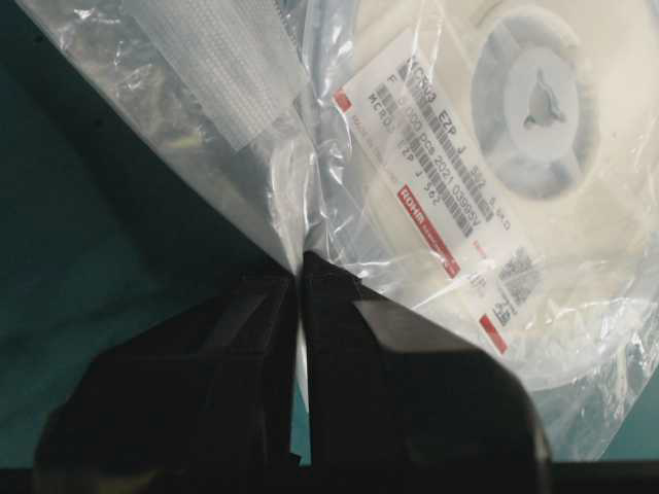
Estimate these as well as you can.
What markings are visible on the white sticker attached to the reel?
The sticker bears printed text, barcodes and red blocks.
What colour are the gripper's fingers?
Black
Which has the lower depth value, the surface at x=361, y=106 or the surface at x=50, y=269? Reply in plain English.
Looks like the surface at x=50, y=269.
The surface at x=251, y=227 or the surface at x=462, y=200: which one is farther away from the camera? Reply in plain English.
That's the surface at x=462, y=200.
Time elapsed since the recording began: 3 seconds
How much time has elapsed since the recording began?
Three seconds have elapsed since the recording began.
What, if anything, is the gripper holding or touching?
The gripper is pinching part of a clear plastic bag.
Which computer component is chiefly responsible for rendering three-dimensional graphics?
The graphics processing unit
